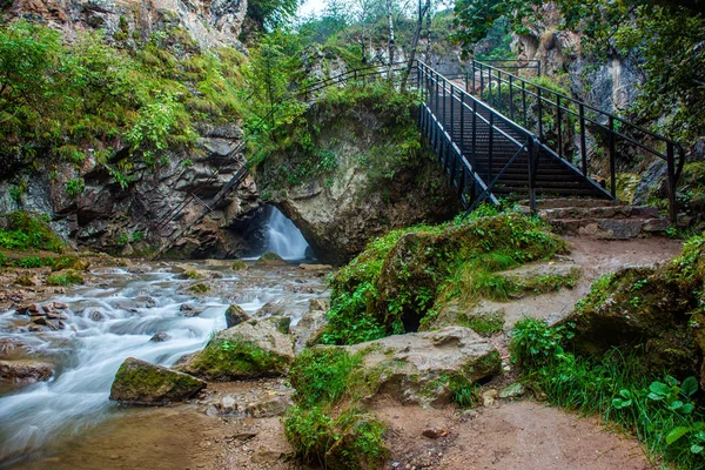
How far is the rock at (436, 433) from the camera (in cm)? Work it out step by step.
Opposite edges: (422, 432), (448, 435)
Real span ≈ 14.0 cm
Span in pixels = √((448 - 422)² + (435 - 432)²) = 26 px
Focal length ≈ 420 px
Distance = focal length × real span / span in pixels = 420 × 14.0 / 26 = 226.2 cm
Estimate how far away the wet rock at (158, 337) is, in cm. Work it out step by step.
Opposite edges: (149, 340), (169, 334)
Real span ≈ 30.9 cm
Span in pixels = √((169 - 149)² + (340 - 334)²) = 21 px
Distance = focal length × real span / span in pixels = 420 × 30.9 / 21 = 618.0 cm
